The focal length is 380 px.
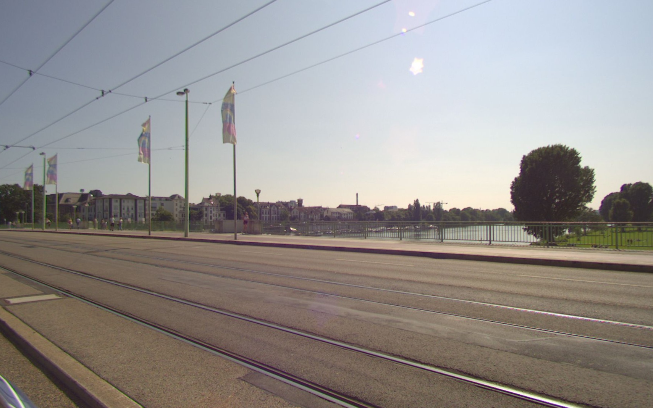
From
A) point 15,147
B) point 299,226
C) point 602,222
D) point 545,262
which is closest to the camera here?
point 545,262

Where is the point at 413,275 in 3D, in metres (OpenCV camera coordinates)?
(2.21, 1.76, 9.69)

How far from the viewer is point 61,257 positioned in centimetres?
1395

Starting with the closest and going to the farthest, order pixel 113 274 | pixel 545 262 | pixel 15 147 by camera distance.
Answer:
pixel 113 274
pixel 545 262
pixel 15 147

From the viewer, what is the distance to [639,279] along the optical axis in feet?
30.2

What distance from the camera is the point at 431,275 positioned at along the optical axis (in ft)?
32.5

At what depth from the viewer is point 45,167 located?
53414 mm

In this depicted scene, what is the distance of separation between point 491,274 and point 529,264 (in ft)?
12.1

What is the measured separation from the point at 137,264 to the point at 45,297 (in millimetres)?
5352

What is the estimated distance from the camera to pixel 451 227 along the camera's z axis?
19769mm

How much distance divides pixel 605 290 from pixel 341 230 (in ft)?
57.0

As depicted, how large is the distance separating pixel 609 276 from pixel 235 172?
19795 mm

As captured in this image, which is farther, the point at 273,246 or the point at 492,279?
the point at 273,246

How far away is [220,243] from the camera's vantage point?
2407cm

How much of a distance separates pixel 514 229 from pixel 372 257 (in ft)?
24.9

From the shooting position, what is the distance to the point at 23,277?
9.30 m

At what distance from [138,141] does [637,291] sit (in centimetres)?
3264

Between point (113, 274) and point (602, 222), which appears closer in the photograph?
point (113, 274)

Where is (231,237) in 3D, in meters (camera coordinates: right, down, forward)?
(-7.21, 2.46, 28.78)

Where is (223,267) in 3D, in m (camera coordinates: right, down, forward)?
(-2.95, 1.77, 10.77)

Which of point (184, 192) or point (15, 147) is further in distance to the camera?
point (184, 192)

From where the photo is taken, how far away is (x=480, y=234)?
740 inches

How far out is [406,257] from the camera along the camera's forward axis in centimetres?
1521
